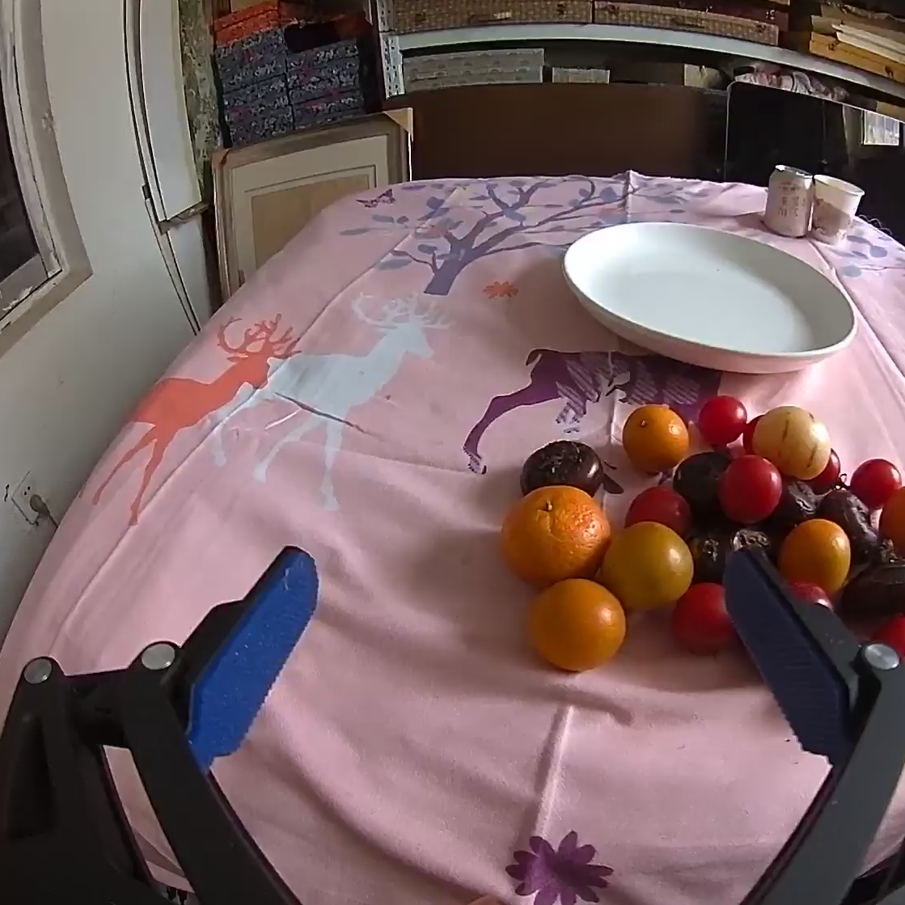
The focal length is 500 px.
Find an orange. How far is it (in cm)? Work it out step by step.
Pixel: (556, 532)
Edge pixels: (500, 546), (608, 522)
Apparent size = √((608 - 500)² + (546 - 522)²) = 111 px
True size ≈ 4.7 cm
Distance = focal length × true size / apparent size = 500 × 4.7 / 111 = 21.2 cm
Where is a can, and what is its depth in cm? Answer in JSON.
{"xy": [789, 204], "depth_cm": 54.7}
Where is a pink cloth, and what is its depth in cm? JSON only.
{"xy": [416, 770], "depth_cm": 14.4}
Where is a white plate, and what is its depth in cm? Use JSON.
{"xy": [712, 298], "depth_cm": 41.6}
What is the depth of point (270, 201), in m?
1.250
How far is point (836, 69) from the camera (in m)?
0.983
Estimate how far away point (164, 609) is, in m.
0.186
